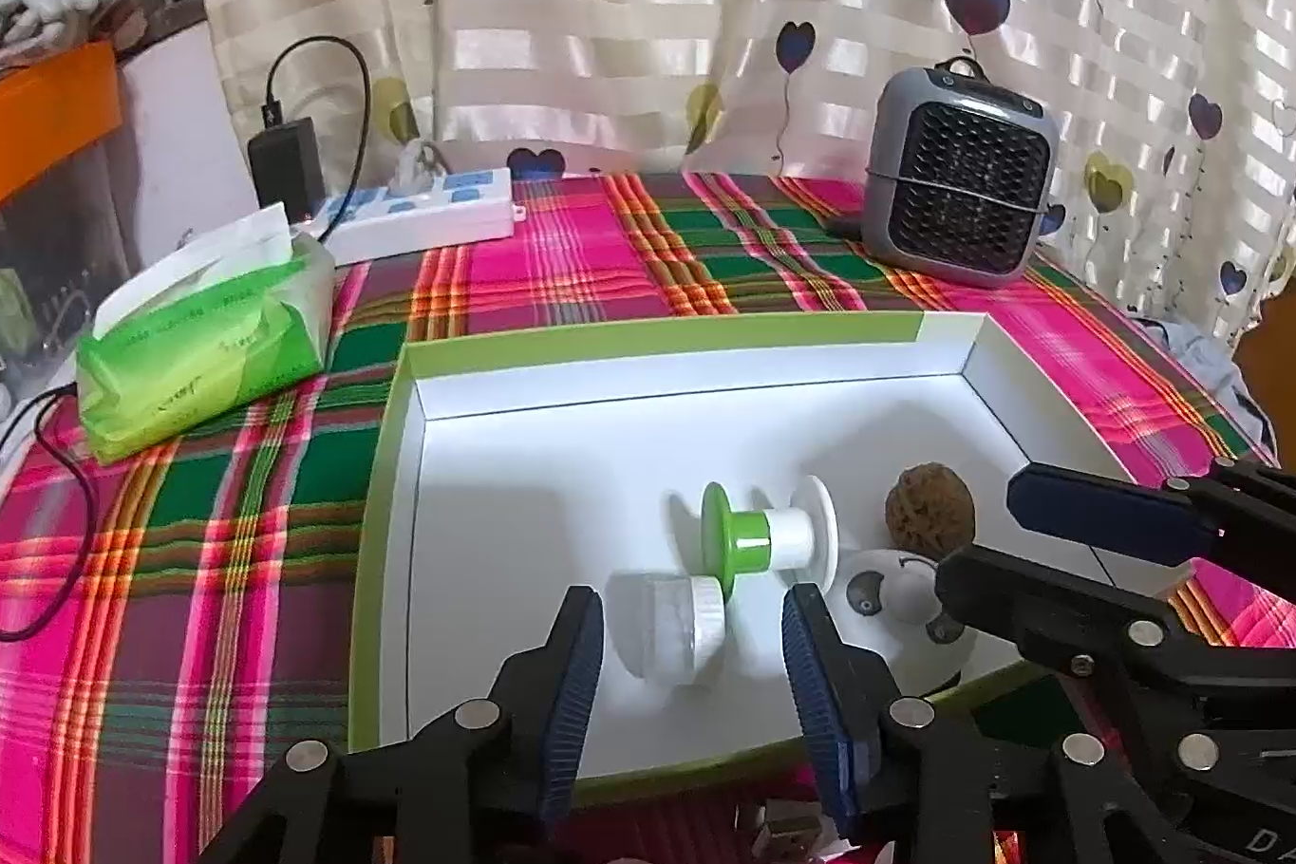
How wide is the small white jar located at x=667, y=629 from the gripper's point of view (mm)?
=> 16 millimetres
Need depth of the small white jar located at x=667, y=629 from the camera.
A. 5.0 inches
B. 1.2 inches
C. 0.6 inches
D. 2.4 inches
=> A.
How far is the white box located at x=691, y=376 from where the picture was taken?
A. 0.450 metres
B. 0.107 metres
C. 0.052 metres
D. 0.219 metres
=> D.
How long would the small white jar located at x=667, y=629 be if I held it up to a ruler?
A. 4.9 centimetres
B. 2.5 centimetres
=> B.
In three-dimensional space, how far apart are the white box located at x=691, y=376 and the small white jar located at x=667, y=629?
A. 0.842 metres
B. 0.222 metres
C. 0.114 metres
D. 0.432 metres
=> C.
